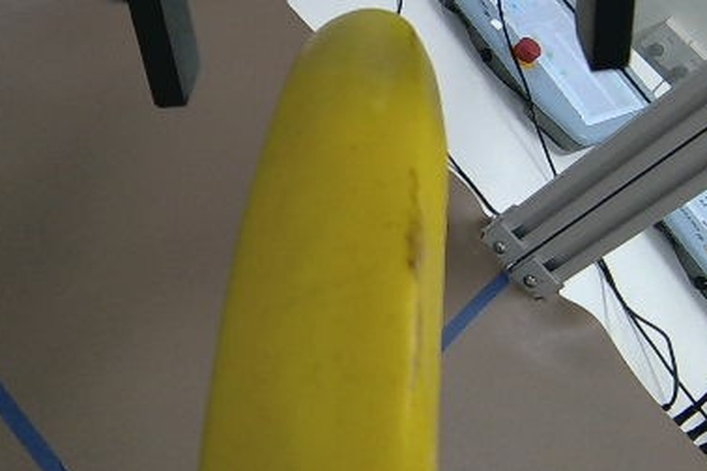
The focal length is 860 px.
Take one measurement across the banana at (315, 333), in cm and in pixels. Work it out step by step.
True size ≈ 3.2 cm
Opposite edges: (220, 331), (437, 337)
Size in the image = √((437 - 220)² + (337 - 331)²) = 217 px
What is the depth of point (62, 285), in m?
0.470
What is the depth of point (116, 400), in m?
0.446
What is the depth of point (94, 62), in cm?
57.2
